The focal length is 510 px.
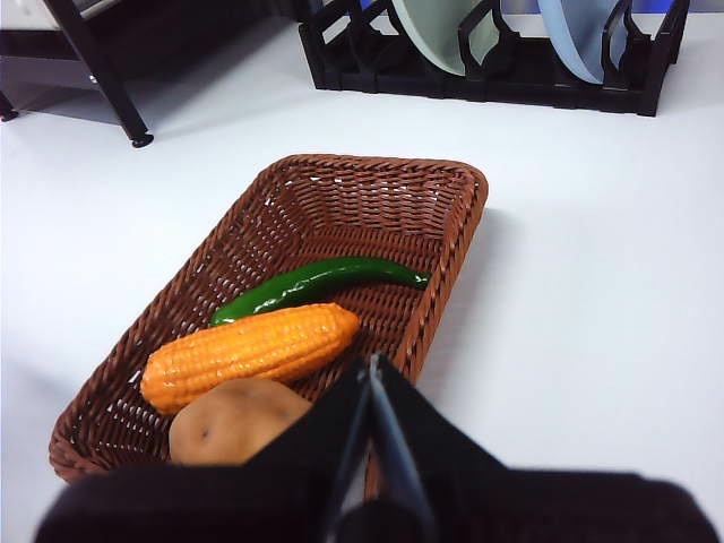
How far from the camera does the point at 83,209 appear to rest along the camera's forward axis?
0.590 meters

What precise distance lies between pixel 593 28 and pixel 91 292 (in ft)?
1.774

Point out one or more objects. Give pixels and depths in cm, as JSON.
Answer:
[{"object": "cucumber", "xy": [318, 286], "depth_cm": 36.6}]

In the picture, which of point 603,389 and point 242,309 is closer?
point 603,389

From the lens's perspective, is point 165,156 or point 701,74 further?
point 165,156

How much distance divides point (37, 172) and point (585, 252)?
2.250 feet

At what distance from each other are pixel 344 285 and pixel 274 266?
0.255 ft

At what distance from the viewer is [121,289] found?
0.471 m

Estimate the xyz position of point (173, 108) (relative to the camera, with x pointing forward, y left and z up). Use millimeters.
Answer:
(738, 284, 234)

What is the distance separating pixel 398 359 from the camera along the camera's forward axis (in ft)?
0.903

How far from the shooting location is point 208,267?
1.225 feet

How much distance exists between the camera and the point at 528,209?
0.434 meters

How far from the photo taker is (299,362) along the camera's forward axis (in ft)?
1.029

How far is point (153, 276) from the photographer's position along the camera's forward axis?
1.560ft

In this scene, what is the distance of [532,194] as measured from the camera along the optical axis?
17.63 inches

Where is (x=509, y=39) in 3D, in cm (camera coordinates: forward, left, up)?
(60.1, -16.2, 27.1)

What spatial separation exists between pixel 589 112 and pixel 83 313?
518 millimetres

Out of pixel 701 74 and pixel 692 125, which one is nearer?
pixel 692 125
